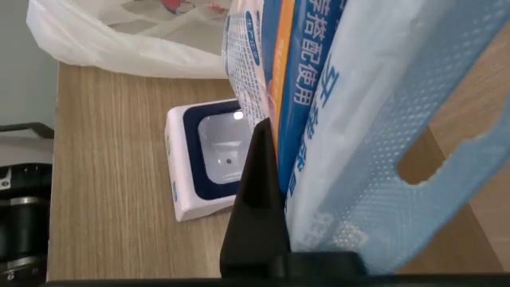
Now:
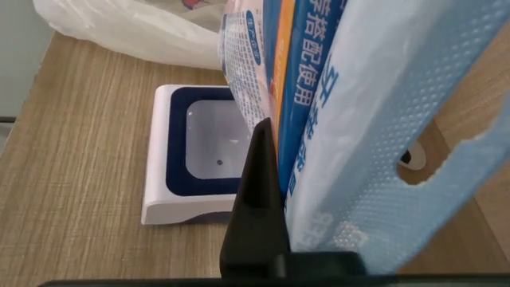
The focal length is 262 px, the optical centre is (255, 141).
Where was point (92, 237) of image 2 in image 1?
[141, 237]
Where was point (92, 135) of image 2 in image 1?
[119, 154]
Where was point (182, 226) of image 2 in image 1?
[208, 217]
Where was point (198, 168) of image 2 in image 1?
[216, 175]
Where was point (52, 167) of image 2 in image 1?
[95, 187]
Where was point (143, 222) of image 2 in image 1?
[178, 219]
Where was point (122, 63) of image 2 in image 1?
[126, 82]
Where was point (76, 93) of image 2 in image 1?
[95, 119]
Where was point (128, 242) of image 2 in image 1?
[169, 236]
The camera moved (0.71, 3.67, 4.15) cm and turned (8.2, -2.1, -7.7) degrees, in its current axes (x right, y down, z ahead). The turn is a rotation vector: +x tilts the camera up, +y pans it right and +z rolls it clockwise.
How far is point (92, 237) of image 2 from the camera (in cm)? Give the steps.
Same point in image 1: (141, 237)
Lens distortion: small
Without the rotation = (141, 237) rotated by (-8.2, 2.1, 7.7) degrees = (131, 263)
Parallax in x = 131 - 92 = 39 px
Pixels from centre = 131 - 255 = -124 px
Depth = (focal length · move right - pixels from centre · move ahead) / parallax = (262 · 0.71 - (-124) · 4.15) / 39 = (186.02 - (-514.6)) / 39 = 700.62 / 39 = 18.0 cm
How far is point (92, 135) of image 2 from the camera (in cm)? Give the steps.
Same point in image 1: (119, 154)
Lens distortion: small
Without the rotation = (119, 154) rotated by (-8.2, 2.1, 7.7) degrees = (126, 174)
Parallax in y = 174 - 135 = 39 px
Pixels from centre = 174 - 141 = 33 px
Depth = (focal length · move down - pixels from centre · move ahead) / parallax = (262 · 3.67 - 33 · 4.15) / 39 = (961.54 - 136.95) / 39 = 824.59 / 39 = 21.1 cm
